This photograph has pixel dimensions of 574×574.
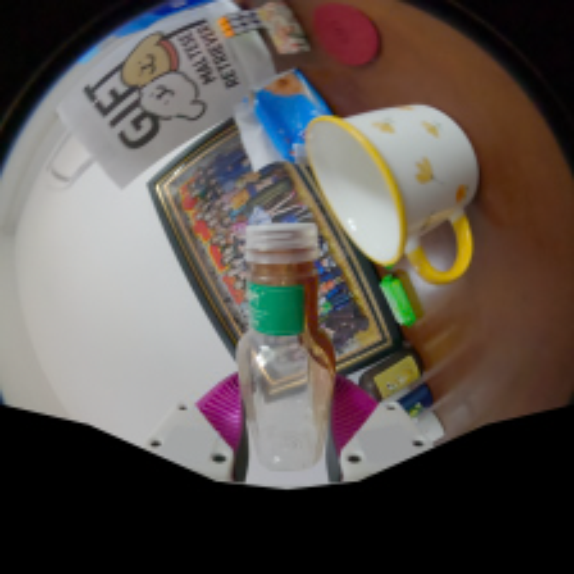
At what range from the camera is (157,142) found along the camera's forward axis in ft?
0.880

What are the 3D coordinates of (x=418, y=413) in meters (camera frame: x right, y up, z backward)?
(0.273, -0.268, -0.349)

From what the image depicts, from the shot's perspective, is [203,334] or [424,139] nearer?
[424,139]

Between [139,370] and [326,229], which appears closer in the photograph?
[326,229]

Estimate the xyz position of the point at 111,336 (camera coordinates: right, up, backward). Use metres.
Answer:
(-0.556, -0.161, -0.521)

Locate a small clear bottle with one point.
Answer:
[280,360]

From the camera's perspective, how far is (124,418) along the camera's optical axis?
1.856 ft

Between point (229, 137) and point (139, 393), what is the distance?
2.544 ft

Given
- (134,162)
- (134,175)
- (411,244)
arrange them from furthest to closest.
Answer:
(134,175)
(134,162)
(411,244)

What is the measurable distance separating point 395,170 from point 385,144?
0.014 m

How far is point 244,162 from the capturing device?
15.57 inches

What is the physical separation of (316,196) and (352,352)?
317 mm

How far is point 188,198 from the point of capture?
0.430 meters

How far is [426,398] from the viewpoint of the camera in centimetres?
34.8

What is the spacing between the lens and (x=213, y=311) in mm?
449

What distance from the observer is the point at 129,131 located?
21.9 cm

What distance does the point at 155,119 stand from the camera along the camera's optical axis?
22.8 centimetres

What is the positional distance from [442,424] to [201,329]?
61.9cm

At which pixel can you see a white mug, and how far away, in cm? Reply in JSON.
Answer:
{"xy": [398, 180], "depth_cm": 7.8}

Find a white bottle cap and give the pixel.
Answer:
(285, 244)
